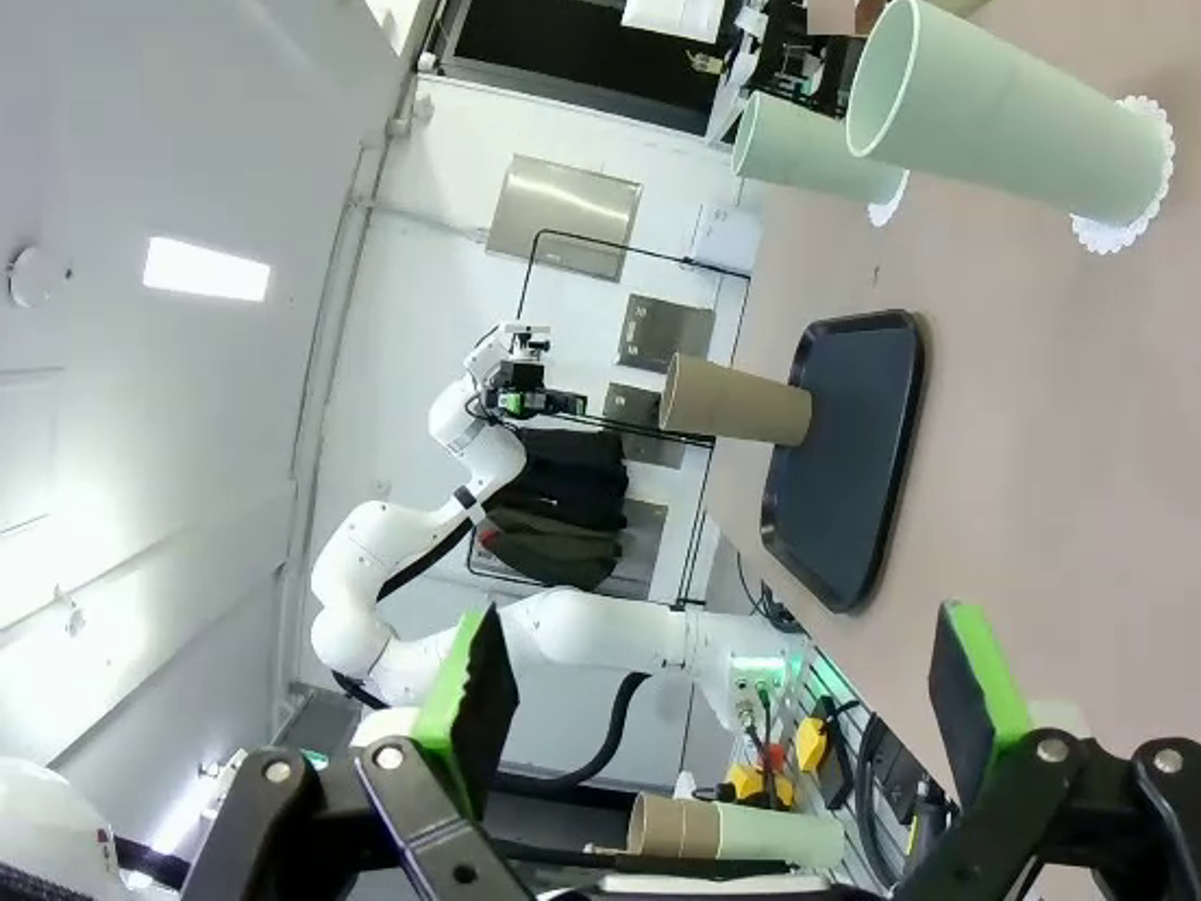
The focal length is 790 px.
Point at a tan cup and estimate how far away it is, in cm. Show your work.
Pixel: (708, 399)
Edges: (664, 391), (810, 411)
Apparent size = sqrt((810 - 664)^2 + (411 - 391)^2) = 147 px
Physical size ≈ 16.5 cm
Depth = focal length * physical size / apparent size = 790 * 16.5 / 147 = 88.7 cm
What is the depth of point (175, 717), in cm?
272.4
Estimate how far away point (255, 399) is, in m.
3.268
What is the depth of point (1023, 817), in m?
0.084
